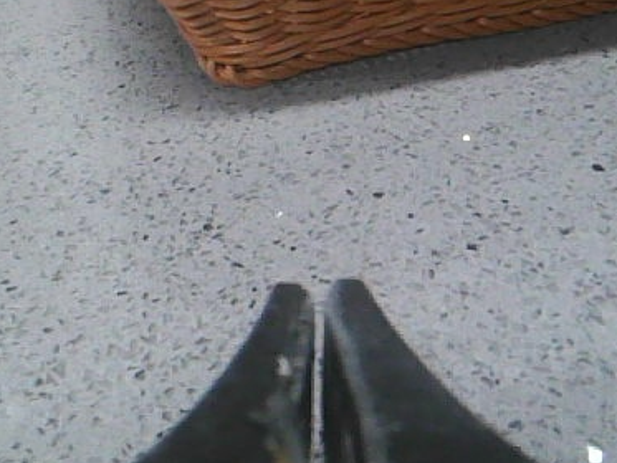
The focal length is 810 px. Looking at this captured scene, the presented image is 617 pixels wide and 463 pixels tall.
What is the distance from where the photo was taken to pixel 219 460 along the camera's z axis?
0.070 m

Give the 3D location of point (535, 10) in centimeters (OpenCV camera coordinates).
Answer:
(7.6, -7.4, 26.7)

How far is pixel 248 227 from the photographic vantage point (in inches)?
8.20

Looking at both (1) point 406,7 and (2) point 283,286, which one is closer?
(2) point 283,286

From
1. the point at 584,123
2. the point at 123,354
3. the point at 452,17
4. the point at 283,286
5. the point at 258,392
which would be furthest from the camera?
the point at 452,17

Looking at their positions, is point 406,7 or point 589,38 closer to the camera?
point 406,7

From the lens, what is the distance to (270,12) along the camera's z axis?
231mm

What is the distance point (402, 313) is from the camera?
0.601 feet

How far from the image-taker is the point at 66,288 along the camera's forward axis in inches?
7.69

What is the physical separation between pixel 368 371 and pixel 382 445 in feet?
0.050

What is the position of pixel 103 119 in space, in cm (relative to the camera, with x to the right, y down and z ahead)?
(-6.3, -3.5, 25.1)

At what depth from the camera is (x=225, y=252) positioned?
7.93 inches

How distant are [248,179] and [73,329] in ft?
0.207

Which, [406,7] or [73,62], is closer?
[406,7]

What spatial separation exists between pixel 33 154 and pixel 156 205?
0.159 feet

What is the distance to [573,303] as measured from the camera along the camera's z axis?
18.2cm

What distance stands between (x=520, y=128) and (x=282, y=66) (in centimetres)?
7.6

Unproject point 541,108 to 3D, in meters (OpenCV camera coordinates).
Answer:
(0.070, -0.037, 0.241)

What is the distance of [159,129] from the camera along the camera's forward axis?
0.803 ft

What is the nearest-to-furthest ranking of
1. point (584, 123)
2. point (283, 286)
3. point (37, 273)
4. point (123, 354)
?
point (283, 286), point (123, 354), point (37, 273), point (584, 123)

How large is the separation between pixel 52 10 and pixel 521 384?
0.235 meters

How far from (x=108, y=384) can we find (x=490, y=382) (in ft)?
0.256

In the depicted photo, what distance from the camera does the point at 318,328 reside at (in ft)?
0.583
